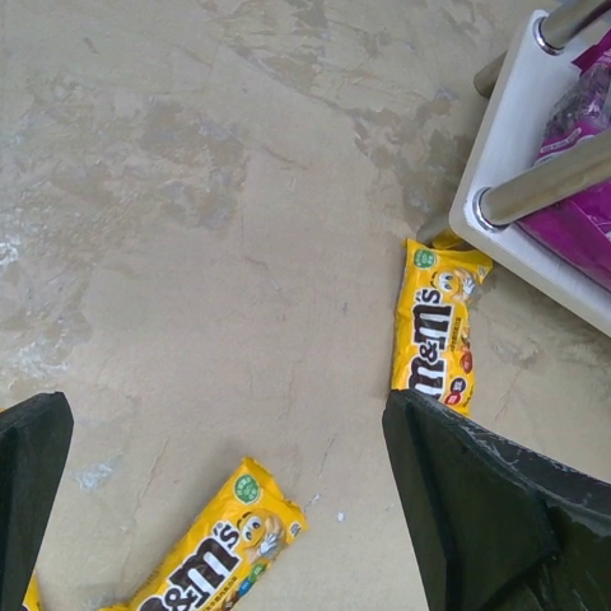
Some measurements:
If this picture were rotated 90 degrees counterclockwise, which of the green round badge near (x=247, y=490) or the yellow packet near (x=446, y=273) would be further left? Format: JSON
Answer:
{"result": "the yellow packet"}
Would turning the camera left reduce the error in centring the yellow packet near (x=446, y=273)? Format: JSON
Answer:
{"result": "no"}
A graduated filter darkens the photo progressively toward its bottom edge. Which of the green round badge or the yellow packet near (x=446, y=273) gets darkened more? Format: JSON
Answer:
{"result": "the green round badge"}
If the wrist camera were rolled a half turn about its viewing axis before the shot, which side of the yellow packet near (x=446, y=273) would the green round badge appear on, right or left? Format: JSON
Answer:
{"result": "right"}
